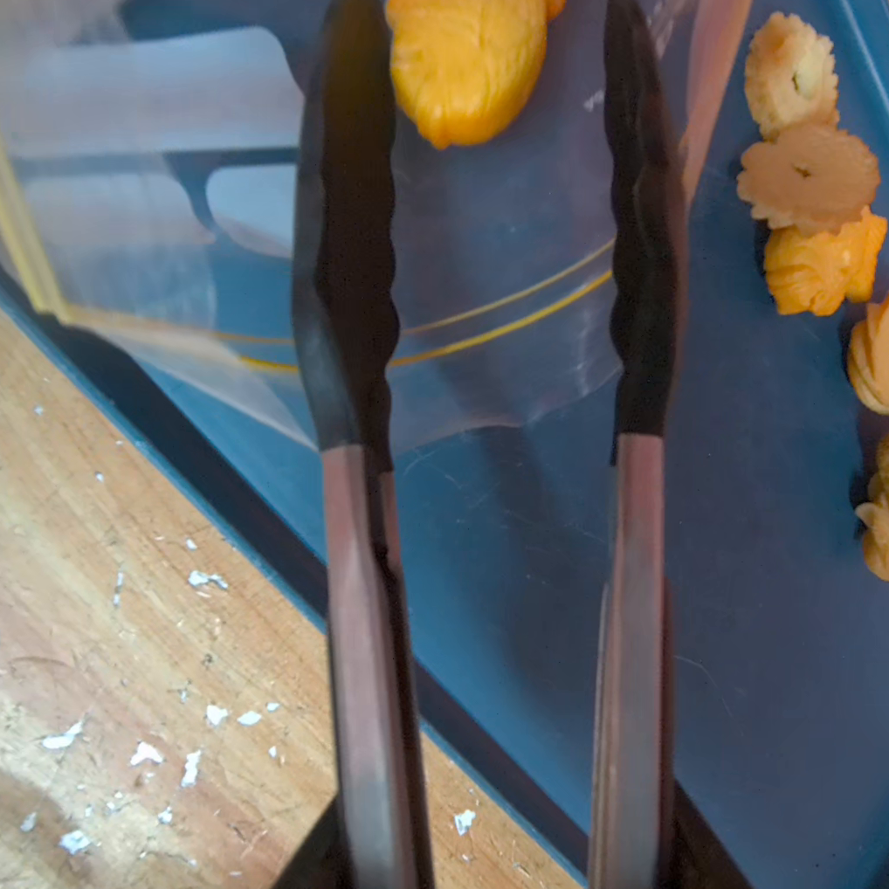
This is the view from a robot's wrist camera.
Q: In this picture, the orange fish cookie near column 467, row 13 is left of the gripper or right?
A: left
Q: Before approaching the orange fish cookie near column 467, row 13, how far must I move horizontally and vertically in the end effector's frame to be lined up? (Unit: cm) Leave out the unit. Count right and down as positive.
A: [-1.1, -11.7]
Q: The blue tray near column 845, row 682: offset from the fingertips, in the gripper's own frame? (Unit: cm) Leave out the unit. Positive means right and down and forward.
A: [13.5, 8.9, 11.7]
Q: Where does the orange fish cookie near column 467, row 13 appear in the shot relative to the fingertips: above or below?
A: above
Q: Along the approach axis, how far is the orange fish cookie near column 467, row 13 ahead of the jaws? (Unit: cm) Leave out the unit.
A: 10.6
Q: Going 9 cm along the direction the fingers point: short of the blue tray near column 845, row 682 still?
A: yep
